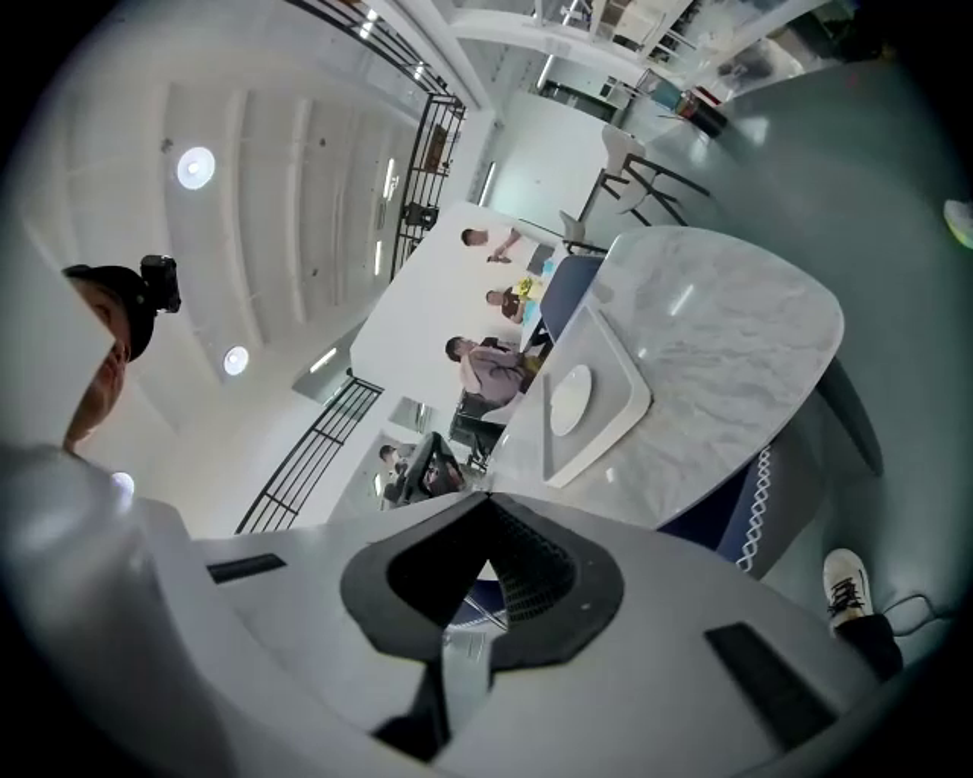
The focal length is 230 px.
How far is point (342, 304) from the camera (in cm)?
581.8
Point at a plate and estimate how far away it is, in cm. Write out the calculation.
Location: (572, 400)
Endpoints: (558, 434), (581, 365)
Apparent size = √((581 - 558)² + (434 - 365)²) = 73 px
Real size ≈ 15.4 cm
Depth = focal length · real size / apparent size = 230 · 15.4 / 73 = 48.5 cm
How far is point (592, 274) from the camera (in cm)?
70.0
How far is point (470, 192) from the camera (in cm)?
348.3
